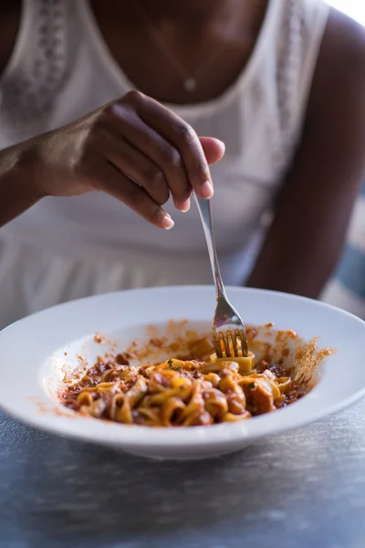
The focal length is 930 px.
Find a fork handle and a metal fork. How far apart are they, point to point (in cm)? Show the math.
Fork handle: pixel (210, 242), depth ~ 65.6 cm
Metal fork: pixel (224, 308), depth ~ 68.4 cm
Offset across the image ~ 4.9 cm
Depth offset = 68.4 - 65.6 = 2.8 cm
Straight-line distance = sqrt(offset across the image**2 + depth offset**2) = sqrt(4.9**2 + 2.8**2) = 5.6 cm
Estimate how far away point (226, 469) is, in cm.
54.7
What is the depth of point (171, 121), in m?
0.637
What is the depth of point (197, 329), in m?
0.722
